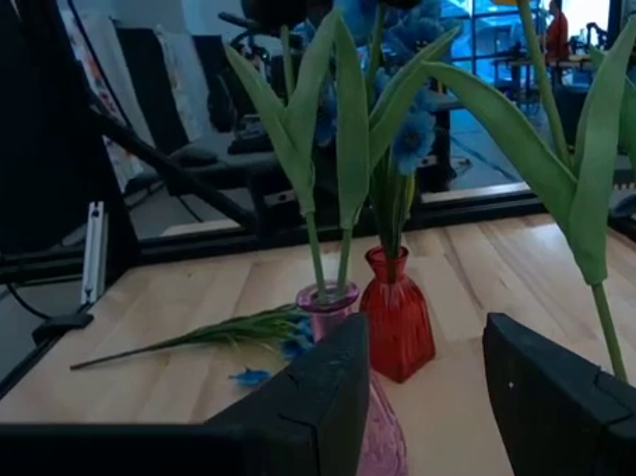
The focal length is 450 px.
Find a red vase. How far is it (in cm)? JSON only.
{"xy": [393, 302], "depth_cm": 37.5}
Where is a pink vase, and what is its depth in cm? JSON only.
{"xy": [380, 475], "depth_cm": 27.4}
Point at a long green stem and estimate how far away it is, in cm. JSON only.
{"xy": [545, 91], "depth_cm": 18.0}
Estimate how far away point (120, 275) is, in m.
0.667
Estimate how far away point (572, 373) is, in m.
0.074
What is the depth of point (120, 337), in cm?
50.4
